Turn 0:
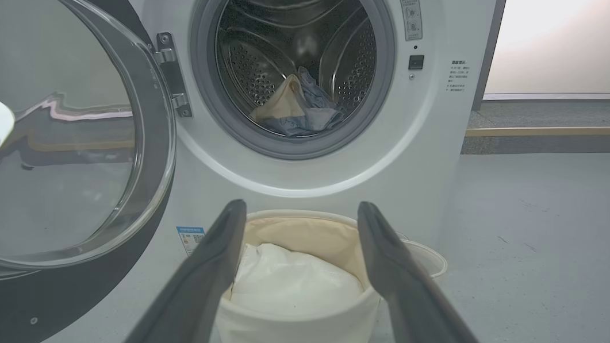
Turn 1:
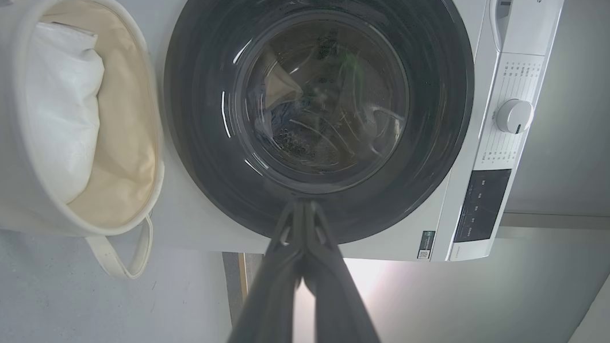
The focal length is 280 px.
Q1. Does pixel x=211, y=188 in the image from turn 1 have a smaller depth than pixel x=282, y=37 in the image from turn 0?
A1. yep

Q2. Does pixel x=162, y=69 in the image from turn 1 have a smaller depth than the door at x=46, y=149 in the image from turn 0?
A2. nope

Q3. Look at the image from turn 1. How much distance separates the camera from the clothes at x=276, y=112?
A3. 61.1 centimeters

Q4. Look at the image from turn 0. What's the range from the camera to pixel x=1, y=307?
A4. 25.9 centimeters

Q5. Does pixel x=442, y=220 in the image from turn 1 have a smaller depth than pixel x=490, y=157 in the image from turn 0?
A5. yep

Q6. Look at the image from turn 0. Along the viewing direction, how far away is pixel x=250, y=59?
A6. 78.0 centimeters

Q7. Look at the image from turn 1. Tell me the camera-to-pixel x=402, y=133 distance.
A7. 47.8 centimeters

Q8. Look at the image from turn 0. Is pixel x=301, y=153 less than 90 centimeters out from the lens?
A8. yep

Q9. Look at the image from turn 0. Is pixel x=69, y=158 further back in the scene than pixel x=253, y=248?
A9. nope

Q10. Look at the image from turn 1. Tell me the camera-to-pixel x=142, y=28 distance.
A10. 45.3 centimeters

